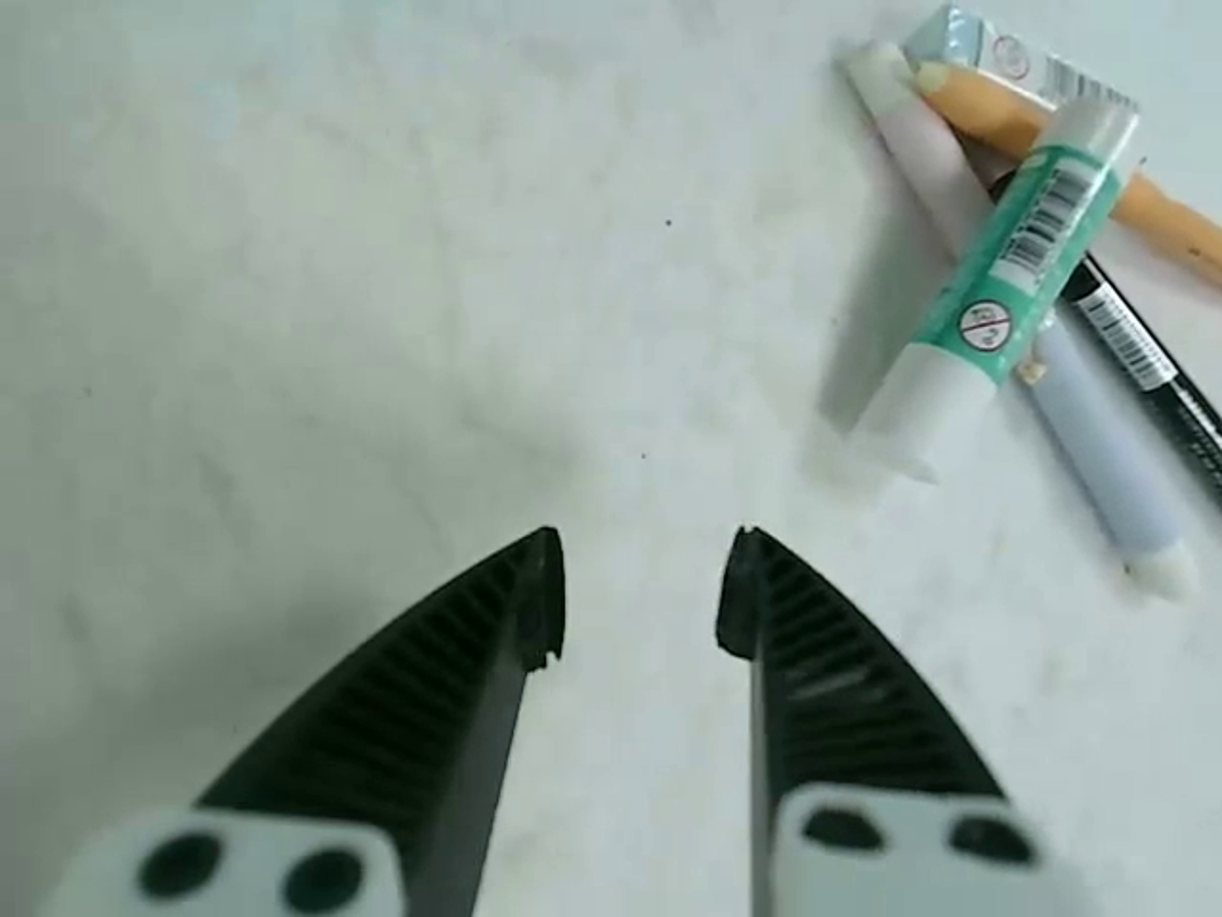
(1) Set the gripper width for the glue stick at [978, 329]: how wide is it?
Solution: 2.0 cm
